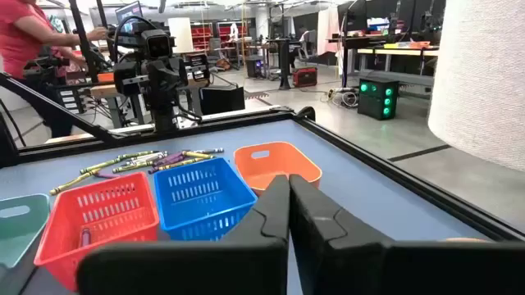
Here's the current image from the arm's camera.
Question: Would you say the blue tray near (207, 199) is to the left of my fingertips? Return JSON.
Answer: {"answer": true}

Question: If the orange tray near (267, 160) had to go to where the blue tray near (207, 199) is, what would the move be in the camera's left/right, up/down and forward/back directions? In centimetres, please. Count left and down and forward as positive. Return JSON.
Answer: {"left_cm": 9.6, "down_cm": 6.0, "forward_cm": -5.7}

